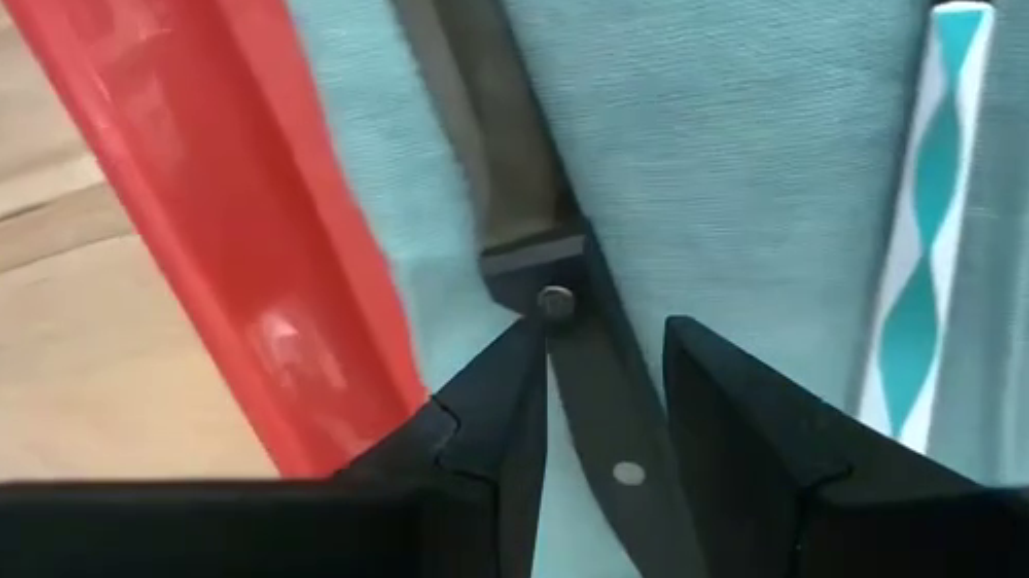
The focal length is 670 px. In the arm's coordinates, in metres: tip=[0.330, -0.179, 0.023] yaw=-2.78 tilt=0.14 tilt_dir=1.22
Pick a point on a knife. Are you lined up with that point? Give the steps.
Knife: at (486, 169)
Going straight down, the gripper lands at: (616, 280)
Offset right in the image ~ -0.025 m
Offset up in the image ~ 0.020 m
Image right, in the arm's axes = (cos(yaw), sin(yaw)) = (cos(-2.78), sin(-2.78)) = (-0.935, -0.354)
Image up, in the arm's axes = (-sin(yaw), cos(yaw)) = (0.354, -0.935)
Move = offset right * image right + offset up * image up = -0.025 * (-0.935, -0.354) + 0.020 * (0.354, -0.935) = (0.030, -0.010) m
Goal = tip + move = (0.330, -0.179) + (0.030, -0.010) = (0.360, -0.189) m
Distance to move = sqrt(0.030**2 + (-0.010)**2) = 0.032 m
Lined up (within 0.02 m)? 0.032 >= 0.02, so no
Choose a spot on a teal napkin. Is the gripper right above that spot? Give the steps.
Teal napkin: at (715, 87)
Going straight down, the gripper lands at: (616, 280)
Offset right in the image ~ 0.016 m
Offset up in the image ~ 0.038 m
Image right, in the arm's axes = (cos(yaw), sin(yaw)) = (cos(-2.78), sin(-2.78)) = (-0.935, -0.354)
Image up, in the arm's axes = (-sin(yaw), cos(yaw)) = (0.354, -0.935)
Move = offset right * image right + offset up * image up = 0.016 * (-0.935, -0.354) + 0.038 * (0.354, -0.935) = (-0.002, -0.041) m
Goal = tip + move = (0.330, -0.179) + (-0.002, -0.041) = (0.328, -0.220) m
Distance to move = sqrt((-0.002)**2 + (-0.041)**2) = 0.041 m
Lined up (within 0.02 m)? 0.041 >= 0.02, so no
